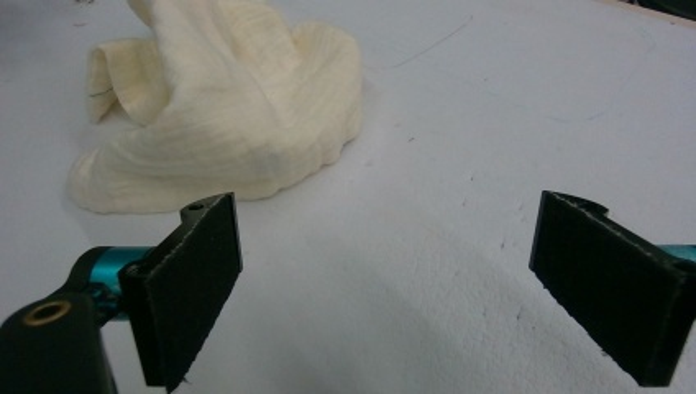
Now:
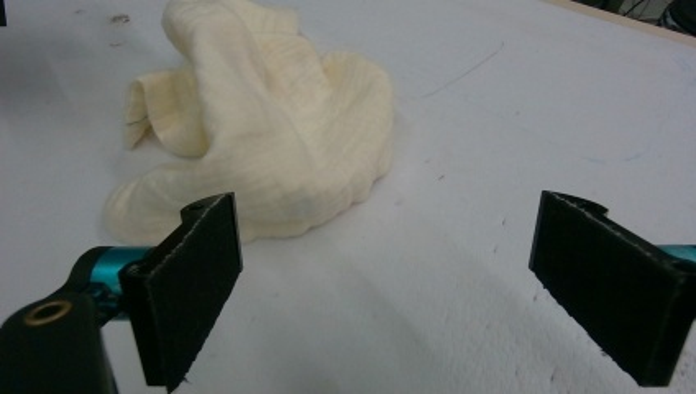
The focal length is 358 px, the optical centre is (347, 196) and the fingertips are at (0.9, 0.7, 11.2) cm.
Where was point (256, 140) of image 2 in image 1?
[220, 94]
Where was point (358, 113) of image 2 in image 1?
[327, 78]
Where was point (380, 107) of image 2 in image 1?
[347, 70]
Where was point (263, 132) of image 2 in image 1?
[227, 87]
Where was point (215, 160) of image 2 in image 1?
[177, 110]
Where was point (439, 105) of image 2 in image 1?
[409, 74]
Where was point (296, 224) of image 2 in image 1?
[265, 184]
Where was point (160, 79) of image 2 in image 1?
[122, 47]
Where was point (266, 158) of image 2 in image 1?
[231, 113]
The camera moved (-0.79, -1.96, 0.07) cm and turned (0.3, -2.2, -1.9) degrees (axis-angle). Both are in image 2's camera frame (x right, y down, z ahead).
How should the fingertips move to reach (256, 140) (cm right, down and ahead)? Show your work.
Same point in image 1: (220, 94)
Lens distortion: small
Without the rotation = (220, 94) rotated by (-0.3, 2.2, 1.9) degrees = (239, 93)
Shift in y = 93 - 140 = -47 px
Pixels from centre = 93 - 196 = -103 px
Depth = (focal length * move down - pixels from centre * move ahead) / shift = (358 * (-1.96) - (-103) * 0.07) / (-47) = (-701.68 - (-7.21)) / (-47) = -694.47 / (-47) = 14.8 cm
Right of the camera = (x - centre x) * depth / focal length = (256 - 347) * 14.8 / 358 = -3.8 cm
Down from the camera = (y - centre y) * depth / focal length = (140 - 196) * 14.8 / 358 = -2.3 cm
Offset = (right, down, depth) - fingertips = (-3.8, -2.3, 14.8) - (0.9, 0.7, 11.2) = (-4.7, -3.0, 3.6) cm
Between the fingers? no
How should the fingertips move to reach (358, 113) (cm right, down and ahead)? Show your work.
Same point in image 1: (327, 78)
Lens distortion: small
Without the rotation = (327, 78) rotated by (-0.3, 2.2, 1.9) degrees = (345, 80)
Shift in y = 80 - 113 = -33 px
Pixels from centre = 80 - 196 = -116 px
Depth = (focal length * move down - pixels from centre * move ahead) / shift = (358 * (-1.96) - (-116) * 0.07) / (-33) = (-701.68 - (-8.12)) / (-33) = -693.56 / (-33) = 21.0 cm
Right of the camera = (x - centre x) * depth / focal length = (358 - 347) * 21.0 / 358 = 0.6 cm
Down from the camera = (y - centre y) * depth / focal length = (113 - 196) * 21.0 / 358 = -4.9 cm
Offset = (right, down, depth) - fingertips = (0.6, -4.9, 21.0) - (0.9, 0.7, 11.2) = (-0.3, -5.6, 9.8) cm
Between the fingers? no
